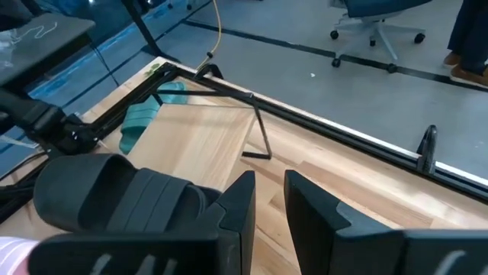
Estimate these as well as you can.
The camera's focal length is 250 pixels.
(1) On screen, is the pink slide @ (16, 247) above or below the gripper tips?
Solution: below
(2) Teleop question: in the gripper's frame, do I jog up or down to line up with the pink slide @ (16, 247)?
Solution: down
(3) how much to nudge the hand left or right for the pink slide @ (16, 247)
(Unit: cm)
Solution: left 24.1
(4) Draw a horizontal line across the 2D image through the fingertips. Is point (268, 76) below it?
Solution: no
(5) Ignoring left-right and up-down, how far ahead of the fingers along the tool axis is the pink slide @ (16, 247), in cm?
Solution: 9.4
